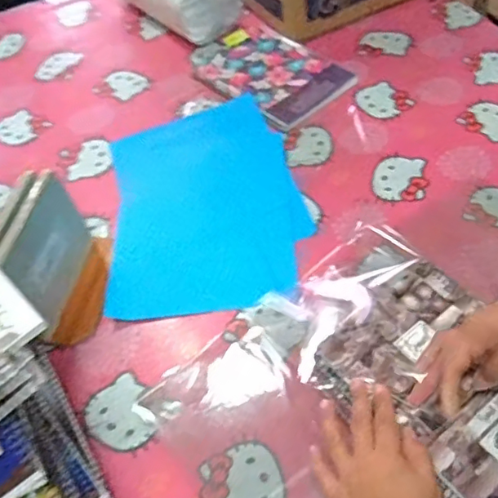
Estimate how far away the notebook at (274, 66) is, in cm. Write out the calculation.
Edges: (191, 56), (356, 81)
Real size ≈ 25.8 cm
Apparent size = √((356 - 191)² + (81 - 56)²) = 167 px
Focal length ≈ 540 px
Depth = focal length × real size / apparent size = 540 × 25.8 / 167 = 83.4 cm
